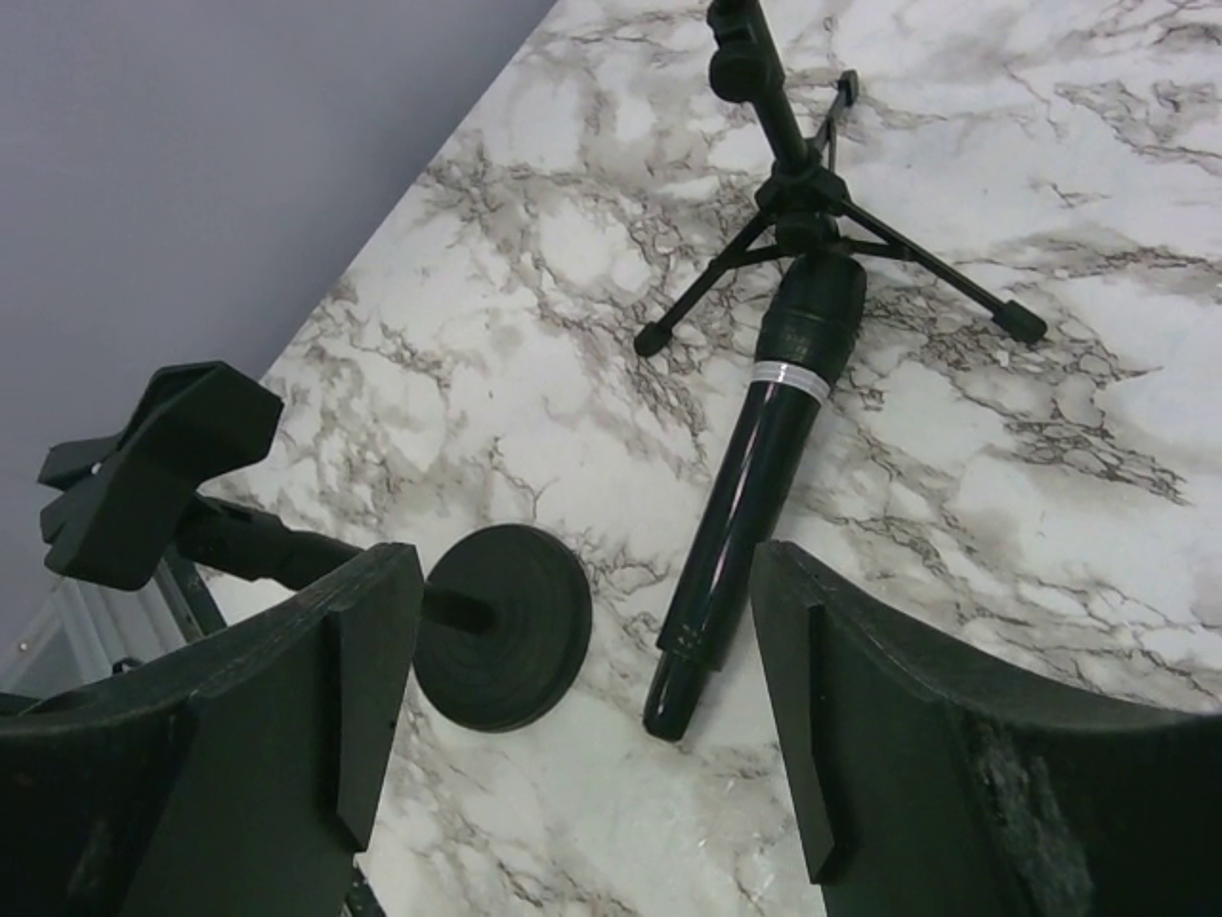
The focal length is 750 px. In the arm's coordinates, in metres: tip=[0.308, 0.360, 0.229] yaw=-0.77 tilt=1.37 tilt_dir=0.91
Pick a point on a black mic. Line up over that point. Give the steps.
Black mic: at (755, 490)
Going straight down, the gripper lands at: (825, 708)
Gap right in the picture ≈ -0.011 m
Gap up in the picture ≈ 0.089 m
Picture right, in the arm's axes = (cos(yaw), sin(yaw)) = (cos(-0.77), sin(-0.77)) = (0.718, -0.696)
Picture up, in the arm's axes = (-sin(yaw), cos(yaw)) = (0.696, 0.718)
Move = gap right × picture right + gap up × picture up = -0.011 × (0.718, -0.696) + 0.089 × (0.696, 0.718) = (0.054, 0.072) m
New position = tip + move = (0.308, 0.360) + (0.054, 0.072) = (0.362, 0.432) m
Length of the move = √(0.054² + 0.072²) = 0.090 m
Lined up before moving (within 0.02 m)? 0.090 ≥ 0.02, so no
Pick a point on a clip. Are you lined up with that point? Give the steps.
Clip: at (144, 470)
Going straight down, the gripper lands at: (825, 708)
Gap right in the picture ≈ -0.147 m
Gap up in the picture ≈ 0.050 m
Picture right, in the arm's axes = (cos(yaw), sin(yaw)) = (cos(-0.77), sin(-0.77)) = (0.718, -0.696)
Picture up, in the arm's axes = (-sin(yaw), cos(yaw)) = (0.696, 0.718)
Move = gap right × picture right + gap up × picture up = -0.147 × (0.718, -0.696) + 0.050 × (0.696, 0.718) = (-0.071, 0.138) m
New position = tip + move = (0.308, 0.360) + (-0.071, 0.138) = (0.237, 0.498) m
Length of the move = √((-0.071)² + 0.138²) = 0.155 m
Lined up (within 0.02 m)? 0.155 ≥ 0.02, so no
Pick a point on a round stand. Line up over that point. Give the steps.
Round stand: at (501, 629)
Going straight down, the gripper lands at: (825, 708)
Gap right in the picture ≈ -0.156 m
Gap up in the picture ≈ 0.048 m
Picture right, in the arm's axes = (cos(yaw), sin(yaw)) = (cos(-0.77), sin(-0.77)) = (0.718, -0.696)
Picture up, in the arm's axes = (-sin(yaw), cos(yaw)) = (0.696, 0.718)
Move = gap right × picture right + gap up × picture up = -0.156 × (0.718, -0.696) + 0.048 × (0.696, 0.718) = (-0.079, 0.143) m
New position = tip + move = (0.308, 0.360) + (-0.079, 0.143) = (0.229, 0.503) m
Length of the move = √((-0.079)² + 0.143²) = 0.163 m
Lined up before moving (within 0.02 m)? 0.163 ≥ 0.02, so no
